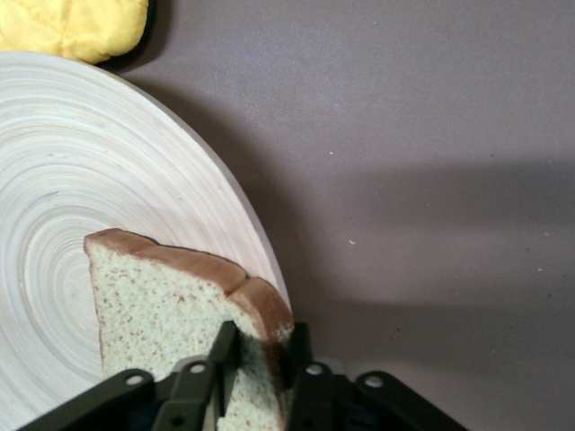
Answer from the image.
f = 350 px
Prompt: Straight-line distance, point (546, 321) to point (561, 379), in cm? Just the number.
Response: 3.1

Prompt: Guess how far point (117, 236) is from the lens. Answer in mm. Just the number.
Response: 188

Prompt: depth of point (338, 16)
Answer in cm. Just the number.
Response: 16.4

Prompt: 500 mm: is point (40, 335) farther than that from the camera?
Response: No

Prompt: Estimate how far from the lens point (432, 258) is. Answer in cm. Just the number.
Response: 17.3

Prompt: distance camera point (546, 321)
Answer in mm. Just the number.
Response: 163

